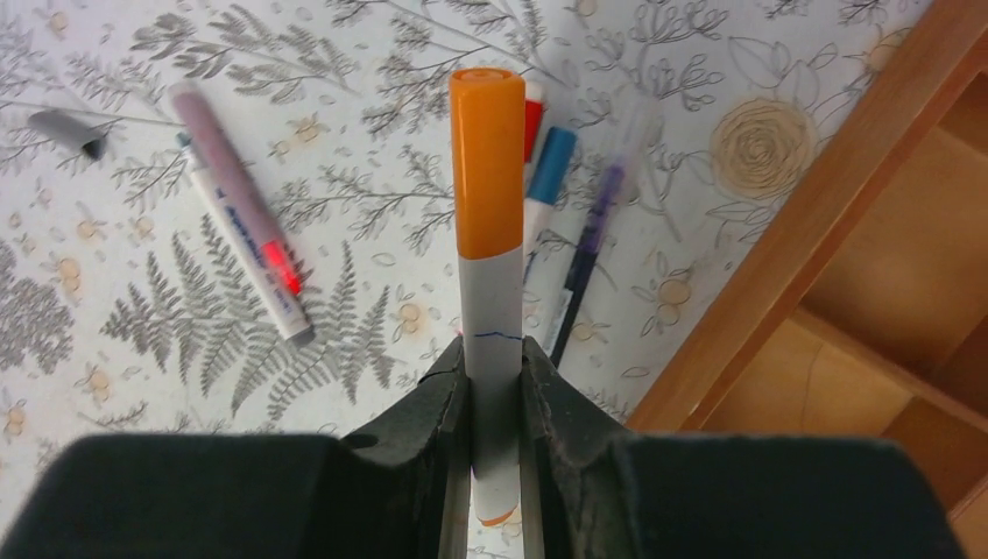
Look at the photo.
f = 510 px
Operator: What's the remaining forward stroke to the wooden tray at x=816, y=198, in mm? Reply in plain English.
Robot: Depth-wise, along the approach, the wooden tray at x=816, y=198 lies in front of the fingers by 55 millimetres.
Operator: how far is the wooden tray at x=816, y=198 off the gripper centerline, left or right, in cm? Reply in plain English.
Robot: Seen from the wrist camera, the wooden tray at x=816, y=198 is offset from the fingertips by 11.3 centimetres right.
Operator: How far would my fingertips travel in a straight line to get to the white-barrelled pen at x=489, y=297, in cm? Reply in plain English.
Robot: From the end effector fingertips to the white-barrelled pen at x=489, y=297 it is 5.5 centimetres.
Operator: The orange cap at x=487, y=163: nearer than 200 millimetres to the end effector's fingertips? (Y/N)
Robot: Y
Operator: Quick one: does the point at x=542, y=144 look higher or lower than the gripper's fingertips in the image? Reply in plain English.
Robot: In the image, the point at x=542, y=144 appears higher than the gripper's fingertips.
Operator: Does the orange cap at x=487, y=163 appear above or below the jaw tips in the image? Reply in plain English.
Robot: The orange cap at x=487, y=163 appears above the jaw tips in the image.
